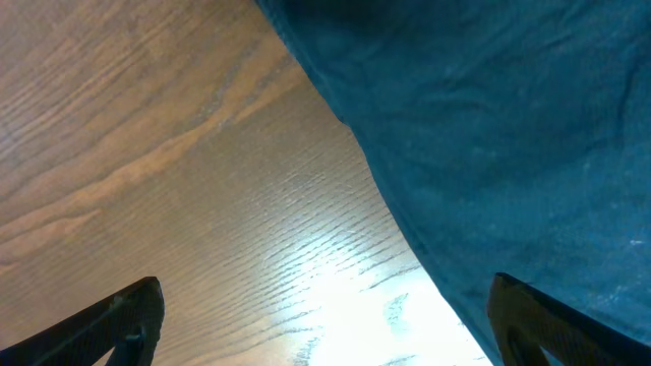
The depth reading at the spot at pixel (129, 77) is 247mm.
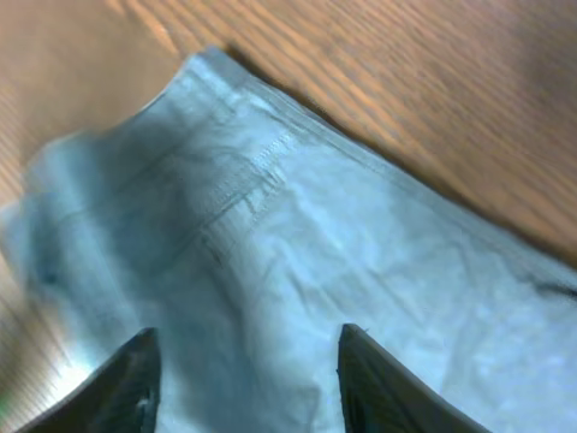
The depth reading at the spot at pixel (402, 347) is 286mm.
